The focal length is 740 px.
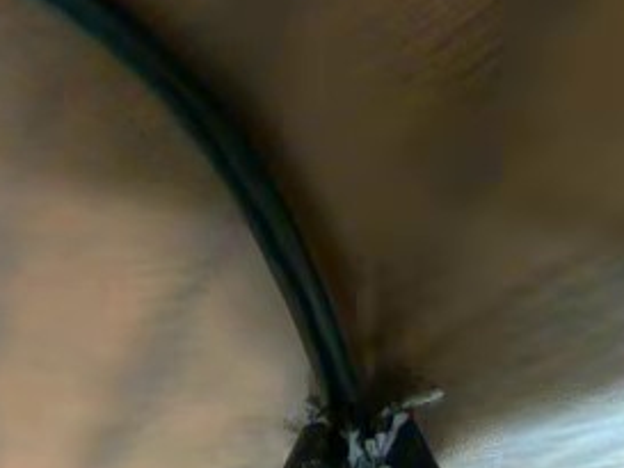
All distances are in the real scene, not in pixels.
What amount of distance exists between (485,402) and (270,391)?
0.028 metres

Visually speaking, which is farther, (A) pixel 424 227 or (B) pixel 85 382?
(B) pixel 85 382

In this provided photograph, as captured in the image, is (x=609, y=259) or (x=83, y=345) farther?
(x=83, y=345)

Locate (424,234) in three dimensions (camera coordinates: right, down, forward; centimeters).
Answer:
(1.2, 0.0, 7.6)

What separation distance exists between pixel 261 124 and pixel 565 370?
42 mm

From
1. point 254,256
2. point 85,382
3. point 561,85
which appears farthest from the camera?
point 85,382

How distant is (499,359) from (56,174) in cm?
5.5

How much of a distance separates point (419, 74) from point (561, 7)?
14 mm

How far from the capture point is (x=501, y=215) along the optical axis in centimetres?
7.2

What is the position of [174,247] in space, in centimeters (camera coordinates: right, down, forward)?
(-1.6, 0.2, 8.8)

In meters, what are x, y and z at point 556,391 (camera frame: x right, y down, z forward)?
(0.027, 0.018, 0.082)

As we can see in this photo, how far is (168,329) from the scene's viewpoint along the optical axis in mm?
96

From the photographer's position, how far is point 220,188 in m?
0.081

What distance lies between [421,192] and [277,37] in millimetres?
21

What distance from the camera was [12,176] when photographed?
90 mm

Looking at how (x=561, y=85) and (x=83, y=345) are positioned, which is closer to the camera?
(x=561, y=85)

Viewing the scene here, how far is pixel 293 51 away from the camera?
0.070m

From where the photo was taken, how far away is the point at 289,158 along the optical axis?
76 mm

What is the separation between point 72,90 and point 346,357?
0.043 metres

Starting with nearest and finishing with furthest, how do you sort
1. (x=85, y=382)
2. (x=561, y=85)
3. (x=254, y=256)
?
(x=561, y=85) < (x=254, y=256) < (x=85, y=382)

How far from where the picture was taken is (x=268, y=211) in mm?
80

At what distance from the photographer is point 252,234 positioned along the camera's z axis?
8.3cm

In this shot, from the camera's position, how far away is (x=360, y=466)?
3.40 inches
